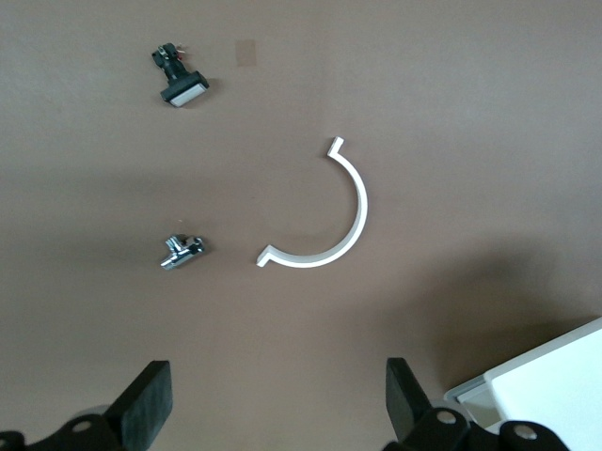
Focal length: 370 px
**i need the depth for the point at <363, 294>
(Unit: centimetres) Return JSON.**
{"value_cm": 52.3}

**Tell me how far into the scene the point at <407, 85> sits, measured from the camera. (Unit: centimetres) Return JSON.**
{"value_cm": 45.3}

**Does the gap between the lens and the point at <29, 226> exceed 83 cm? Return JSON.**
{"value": false}

